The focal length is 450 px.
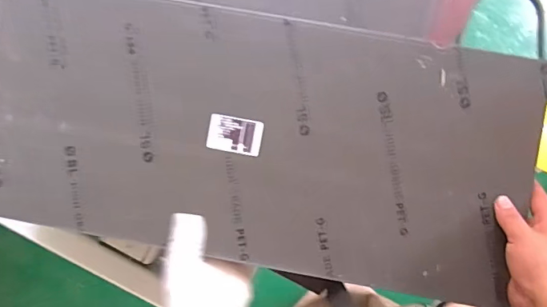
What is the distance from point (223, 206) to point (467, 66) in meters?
0.329

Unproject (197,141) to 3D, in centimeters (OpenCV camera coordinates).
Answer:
(-8.8, -1.4, 55.2)

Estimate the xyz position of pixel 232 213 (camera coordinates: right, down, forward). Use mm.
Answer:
(-47, 73, 542)

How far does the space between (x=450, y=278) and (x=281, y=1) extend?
1.292 ft

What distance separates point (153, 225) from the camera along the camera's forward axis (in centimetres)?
55.1

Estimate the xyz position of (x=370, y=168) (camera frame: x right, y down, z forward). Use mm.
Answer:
(115, 18, 519)

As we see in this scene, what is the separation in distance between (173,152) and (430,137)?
12.09 inches

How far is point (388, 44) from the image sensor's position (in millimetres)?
518

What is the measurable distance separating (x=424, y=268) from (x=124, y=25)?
1.508 ft

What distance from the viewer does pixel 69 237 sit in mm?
691

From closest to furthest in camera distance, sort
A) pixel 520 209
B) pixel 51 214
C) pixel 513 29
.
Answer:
1. pixel 520 209
2. pixel 51 214
3. pixel 513 29

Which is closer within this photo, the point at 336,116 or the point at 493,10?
the point at 336,116

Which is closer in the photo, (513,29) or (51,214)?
(51,214)

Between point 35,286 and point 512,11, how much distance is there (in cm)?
159.8

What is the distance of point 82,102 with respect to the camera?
1.916 feet

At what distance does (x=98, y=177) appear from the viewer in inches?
22.58

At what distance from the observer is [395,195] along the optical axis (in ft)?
1.679

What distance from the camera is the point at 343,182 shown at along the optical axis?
525 millimetres

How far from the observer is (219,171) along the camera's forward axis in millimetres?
545

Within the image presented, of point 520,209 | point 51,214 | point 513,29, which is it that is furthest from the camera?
point 513,29

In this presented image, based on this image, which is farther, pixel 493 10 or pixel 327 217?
pixel 493 10

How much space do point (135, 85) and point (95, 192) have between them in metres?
0.138

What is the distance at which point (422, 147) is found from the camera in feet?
1.682
